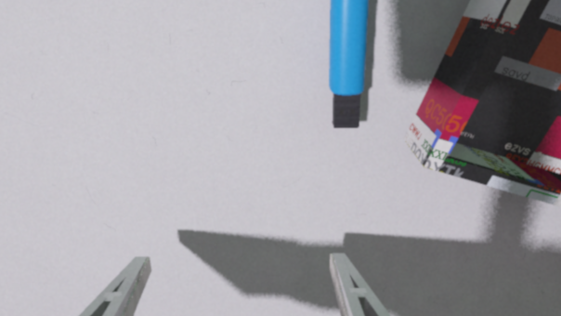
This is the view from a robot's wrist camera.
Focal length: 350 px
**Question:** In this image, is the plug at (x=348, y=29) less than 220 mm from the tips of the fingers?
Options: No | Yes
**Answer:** Yes

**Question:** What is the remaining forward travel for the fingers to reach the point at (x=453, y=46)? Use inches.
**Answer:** 0.3 in

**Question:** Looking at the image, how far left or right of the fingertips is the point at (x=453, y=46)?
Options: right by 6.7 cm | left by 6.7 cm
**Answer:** right by 6.7 cm

